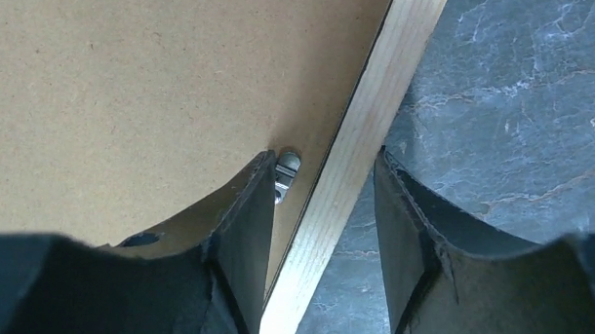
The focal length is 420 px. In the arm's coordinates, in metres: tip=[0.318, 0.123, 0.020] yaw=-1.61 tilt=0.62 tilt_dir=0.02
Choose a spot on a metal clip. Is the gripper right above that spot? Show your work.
Metal clip: pixel (289, 162)
Spot straight below the gripper: (324, 153)
Offset right in the image ~ -0.014 m
Offset up in the image ~ -0.006 m
Image right, in the arm's axes = (cos(yaw), sin(yaw)) = (cos(-1.61), sin(-1.61)) = (-0.039, -0.999)
Image up, in the arm's axes = (-sin(yaw), cos(yaw)) = (0.999, -0.039)
Move = offset right * image right + offset up * image up = -0.014 * (-0.039, -0.999) + (-0.006) * (0.999, -0.039) = (-0.005, 0.014) m
Goal = tip + move = (0.318, 0.123) + (-0.005, 0.014) = (0.313, 0.137) m
Distance to move = sqrt((-0.005)**2 + 0.014**2) = 0.015 m
Lined up (within 0.02 m)? 0.015 < 0.02, so yes
